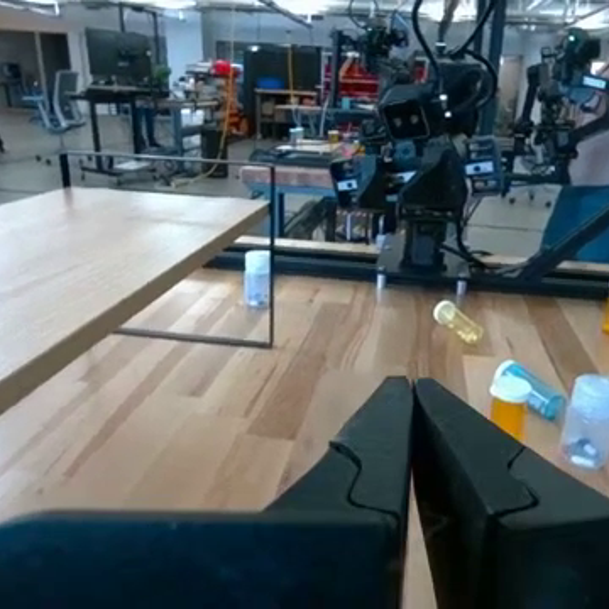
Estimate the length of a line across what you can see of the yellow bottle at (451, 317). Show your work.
Physical size ≈ 6.5 cm
Opposite edges: (436, 305), (479, 341)
Apparent size = √((479 − 436)² + (341 − 305)²) = 56 px
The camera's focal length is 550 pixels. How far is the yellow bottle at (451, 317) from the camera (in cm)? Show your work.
Distance from the camera = focal length × physical size ÷ apparent size = 550 × 6.5 ÷ 56 = 63.8 cm
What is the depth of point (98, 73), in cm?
360.4
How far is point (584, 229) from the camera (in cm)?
69.8
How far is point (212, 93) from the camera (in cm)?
366.6
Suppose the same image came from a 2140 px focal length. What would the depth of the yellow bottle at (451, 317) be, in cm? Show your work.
Distance from the camera = focal length × physical size ÷ apparent size = 2140 × 6.5 ÷ 56 = 248.4 cm
